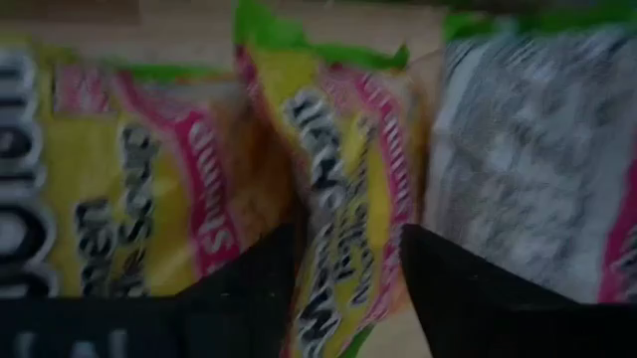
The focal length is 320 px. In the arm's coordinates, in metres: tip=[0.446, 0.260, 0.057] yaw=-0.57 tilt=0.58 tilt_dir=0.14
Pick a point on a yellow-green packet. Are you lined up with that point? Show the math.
Yellow-green packet: at (338, 200)
Where the gripper would land: (347, 237)
Gap right in the picture ~ -0.005 m
Gap up in the picture ~ 0.013 m
Picture right, in the arm's axes = (cos(yaw), sin(yaw)) = (cos(-0.57), sin(-0.57)) = (0.842, -0.540)
Picture up, in the arm's axes = (-sin(yaw), cos(yaw)) = (0.540, 0.842)
Move = gap right * picture right + gap up * picture up = -0.005 * (0.842, -0.540) + 0.013 * (0.540, 0.842) = (0.003, 0.014) m
Goal = tip + move = (0.446, 0.260) + (0.003, 0.014) = (0.449, 0.274) m
Distance to move = sqrt(0.003**2 + 0.014**2) = 0.014 m
Lined up (within 0.02 m)? 0.014 < 0.02, so yes
